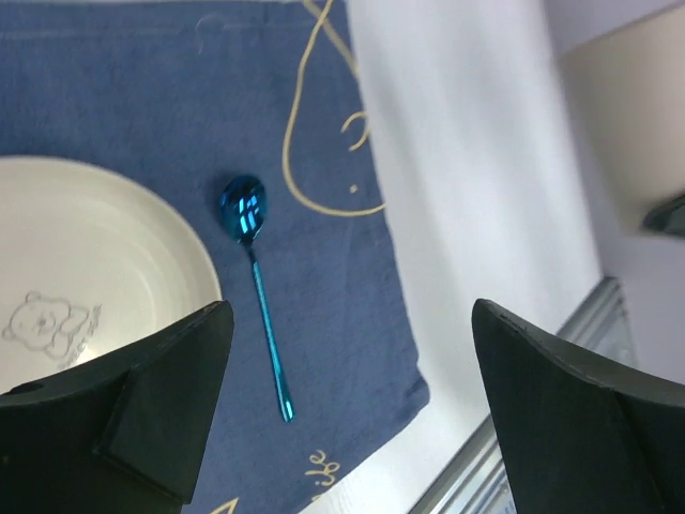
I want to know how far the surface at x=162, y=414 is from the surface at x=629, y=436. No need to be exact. about 93 mm
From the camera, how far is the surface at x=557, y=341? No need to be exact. about 103 mm
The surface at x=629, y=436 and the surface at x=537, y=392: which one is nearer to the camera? the surface at x=629, y=436
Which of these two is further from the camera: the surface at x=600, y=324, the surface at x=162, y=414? the surface at x=600, y=324
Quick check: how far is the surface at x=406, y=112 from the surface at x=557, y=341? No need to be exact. about 375 mm
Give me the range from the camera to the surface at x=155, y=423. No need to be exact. about 93 mm
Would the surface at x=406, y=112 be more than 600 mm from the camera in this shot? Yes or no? no
